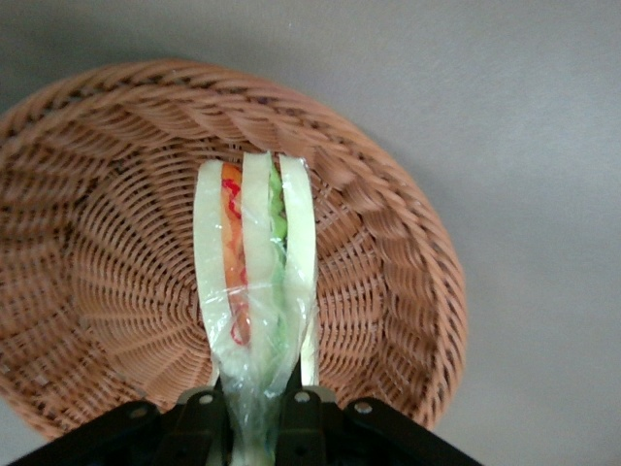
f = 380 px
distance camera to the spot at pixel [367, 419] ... 10.4 cm.
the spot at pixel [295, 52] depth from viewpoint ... 20.0 cm.
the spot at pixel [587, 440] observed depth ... 29.1 cm.
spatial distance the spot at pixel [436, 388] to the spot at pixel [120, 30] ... 26.3 cm.
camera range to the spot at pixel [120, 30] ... 20.2 cm.
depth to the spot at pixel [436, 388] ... 21.2 cm.
